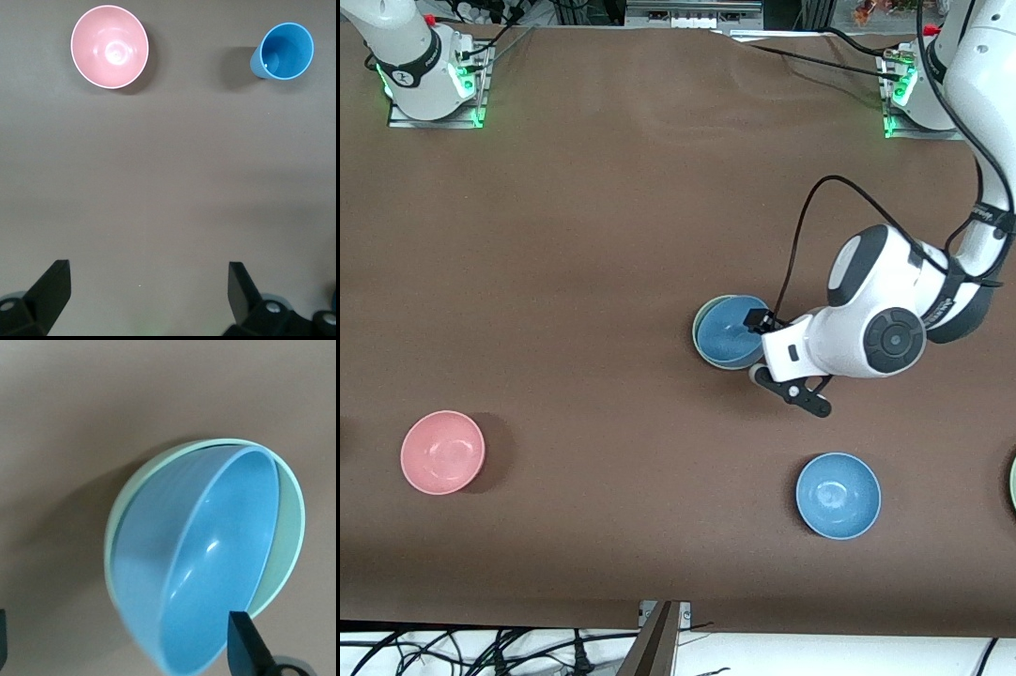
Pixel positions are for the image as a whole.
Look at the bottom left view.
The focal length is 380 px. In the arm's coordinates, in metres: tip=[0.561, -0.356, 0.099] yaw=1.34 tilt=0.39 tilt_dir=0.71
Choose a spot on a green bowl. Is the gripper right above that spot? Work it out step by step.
Green bowl: at (285, 550)
Spot straight below the gripper: (79, 526)
Gap right in the picture ≈ 0.141 m
Gap up in the picture ≈ -0.026 m
Picture right, in the arm's axes = (cos(yaw), sin(yaw)) = (cos(1.34), sin(1.34)) = (0.229, 0.973)
Picture up, in the arm's axes = (-sin(yaw), cos(yaw)) = (-0.973, 0.229)
Move = gap right × picture right + gap up × picture up = 0.141 × (0.229, 0.973) + (-0.026) × (-0.973, 0.229) = (0.058, 0.131) m
Goal = tip + move = (0.561, -0.356) + (0.058, 0.131) = (0.619, -0.225) m
Distance to move = √(0.058² + 0.131²) = 0.143 m
Lined up (within 0.02 m)? 0.143 ≥ 0.02, so no
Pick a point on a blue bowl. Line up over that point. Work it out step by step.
Blue bowl: at (204, 566)
Spot straight below the gripper: (79, 526)
Gap right in the picture ≈ 0.085 m
Gap up in the picture ≈ -0.037 m
Picture right, in the arm's axes = (cos(yaw), sin(yaw)) = (cos(1.34), sin(1.34)) = (0.229, 0.973)
Picture up, in the arm's axes = (-sin(yaw), cos(yaw)) = (-0.973, 0.229)
Move = gap right × picture right + gap up × picture up = 0.085 × (0.229, 0.973) + (-0.037) × (-0.973, 0.229) = (0.055, 0.074) m
Goal = tip + move = (0.561, -0.356) + (0.055, 0.074) = (0.616, -0.282) m
Distance to move = √(0.055² + 0.074²) = 0.092 m
Already lined up (within 0.02 m)? 0.092 ≥ 0.02, so no
